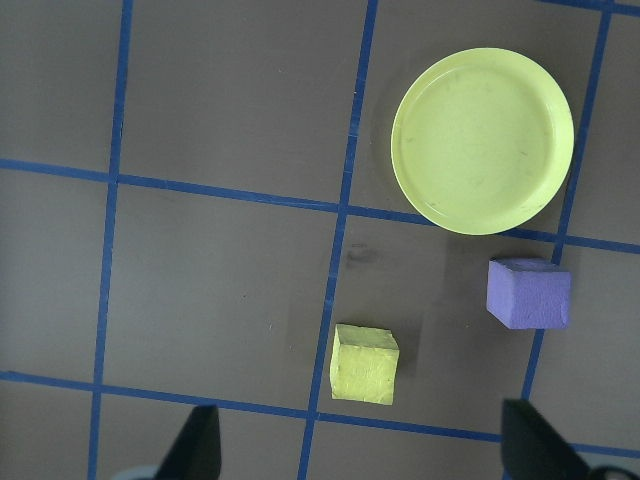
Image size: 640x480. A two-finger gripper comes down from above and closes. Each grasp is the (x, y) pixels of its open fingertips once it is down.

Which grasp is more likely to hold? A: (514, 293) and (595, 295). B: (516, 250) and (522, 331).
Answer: B

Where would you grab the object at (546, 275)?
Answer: [[510, 330], [537, 252]]

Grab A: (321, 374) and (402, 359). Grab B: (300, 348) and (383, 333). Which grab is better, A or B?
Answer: A

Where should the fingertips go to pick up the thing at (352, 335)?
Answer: [[324, 357], [401, 365]]

